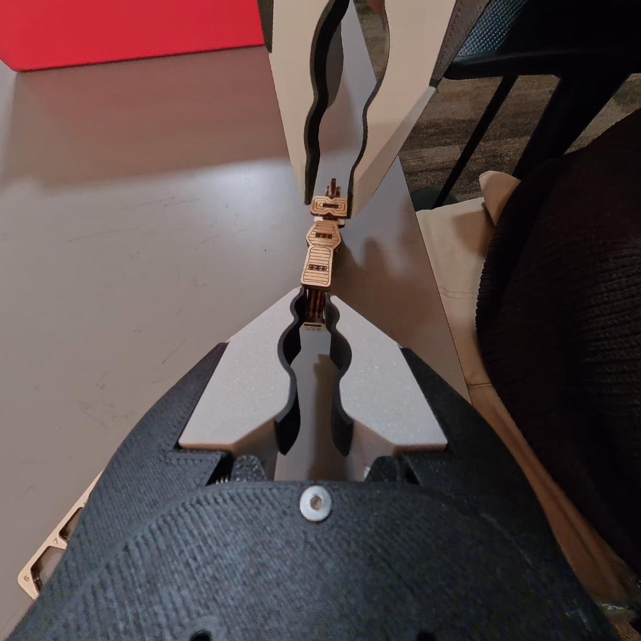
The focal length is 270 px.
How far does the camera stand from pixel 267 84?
240 mm

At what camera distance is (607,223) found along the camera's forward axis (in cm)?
16.3

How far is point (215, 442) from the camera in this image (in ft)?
0.211

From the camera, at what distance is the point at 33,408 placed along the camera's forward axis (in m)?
0.161

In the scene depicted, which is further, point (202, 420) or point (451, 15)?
point (451, 15)

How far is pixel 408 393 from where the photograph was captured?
0.254 feet

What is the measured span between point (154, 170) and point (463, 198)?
3.787ft

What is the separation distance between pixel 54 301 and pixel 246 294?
12.9cm

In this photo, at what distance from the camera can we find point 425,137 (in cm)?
116.5

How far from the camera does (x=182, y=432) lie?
0.219 feet

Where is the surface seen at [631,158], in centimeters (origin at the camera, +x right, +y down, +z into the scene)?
(19.9, -10.4, 17.2)

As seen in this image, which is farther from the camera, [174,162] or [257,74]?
[257,74]

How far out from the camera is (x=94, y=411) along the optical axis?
0.161 m

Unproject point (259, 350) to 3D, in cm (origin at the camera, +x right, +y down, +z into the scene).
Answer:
(-2.1, 1.0, 9.3)

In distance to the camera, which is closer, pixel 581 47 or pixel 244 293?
pixel 244 293

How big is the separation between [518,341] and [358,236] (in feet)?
0.465

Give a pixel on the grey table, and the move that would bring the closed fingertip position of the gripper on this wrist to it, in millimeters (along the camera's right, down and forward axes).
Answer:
(139, 242), offset (-131, -42, 41)

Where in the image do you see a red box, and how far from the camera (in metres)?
[121,27], 0.225 metres

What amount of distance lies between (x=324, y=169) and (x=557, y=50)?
0.644ft
